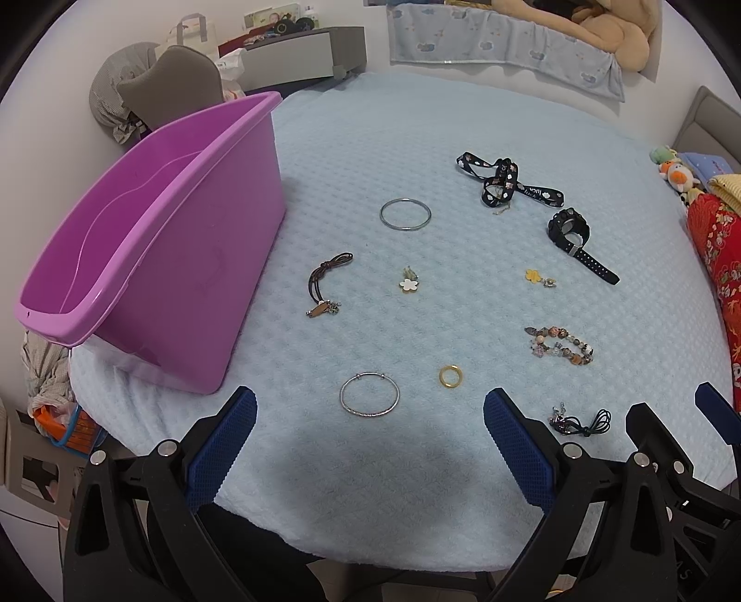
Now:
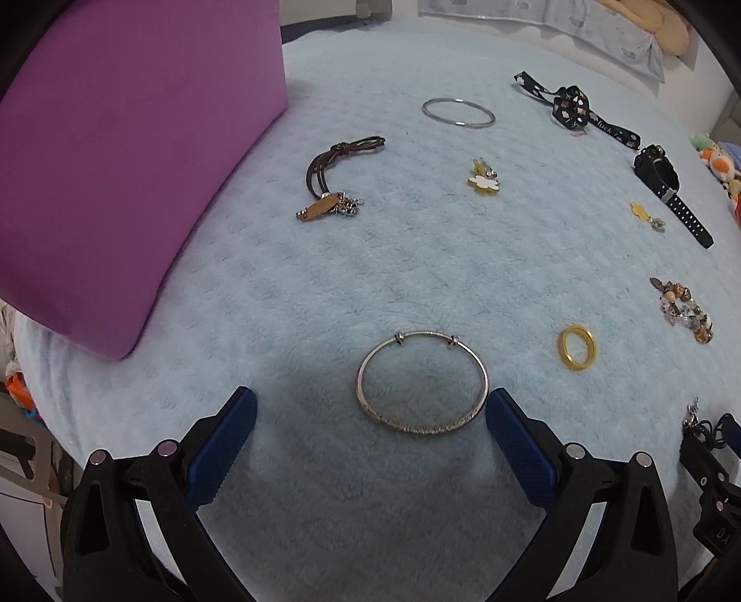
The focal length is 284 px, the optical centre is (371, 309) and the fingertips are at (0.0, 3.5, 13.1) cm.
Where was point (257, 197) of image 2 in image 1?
[281, 299]
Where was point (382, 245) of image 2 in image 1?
[350, 330]
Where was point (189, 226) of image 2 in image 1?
[242, 317]
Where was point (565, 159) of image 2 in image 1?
[476, 246]
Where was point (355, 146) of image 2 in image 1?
[334, 262]
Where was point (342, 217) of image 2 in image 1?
[330, 314]
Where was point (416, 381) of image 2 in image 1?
[366, 394]
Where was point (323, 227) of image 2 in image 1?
[320, 320]
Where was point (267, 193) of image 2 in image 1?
[286, 296]
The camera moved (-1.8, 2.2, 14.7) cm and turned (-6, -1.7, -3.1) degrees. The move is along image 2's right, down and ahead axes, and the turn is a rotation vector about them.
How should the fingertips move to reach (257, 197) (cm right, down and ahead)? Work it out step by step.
In image 1: (281, 299)
Lens distortion: too large to triangulate
Estimated depth ≈ 16.2 cm
Right of the camera ≈ -7.3 cm
Down from the camera ≈ -7.2 cm
Offset = (right, down, depth) − fingertips = (-7.3, -7.2, 16.2) − (0.0, 3.5, 13.1) = (-7.3, -10.7, 3.1) cm
Would closing now pinch that exact spot? no
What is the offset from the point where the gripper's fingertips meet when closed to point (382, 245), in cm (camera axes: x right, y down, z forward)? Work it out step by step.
In image 1: (350, 330)
Lens distortion: small
With the camera's turn undone = (350, 330) rotated by (6, 1.7, 3.1) degrees = (358, 299)
Shift in y = 299 − 245 = 54 px
Pixels from centre = 299 − 309 = -10 px
Depth = (focal length × move down − pixels from centre × move ahead) ÷ shift = (284 × 2.2 − (-10) × 14.7) ÷ 54 = (624.8 − (-147)) ÷ 54 = 771.8 ÷ 54 = 14.3 cm
Right of the camera = (x − centre x) × depth ÷ focal length = (382 − 371) × 14.3 ÷ 284 = 0.6 cm
Down from the camera = (y − centre y) × depth ÷ focal length = (245 − 309) × 14.3 ÷ 284 = -3.2 cm
Offset = (right, down, depth) − fingertips = (0.6, -3.2, 14.3) − (0.0, 3.5, 13.1) = (0.6, -6.7, 1.2) cm
Would closing now pinch that exact spot? no
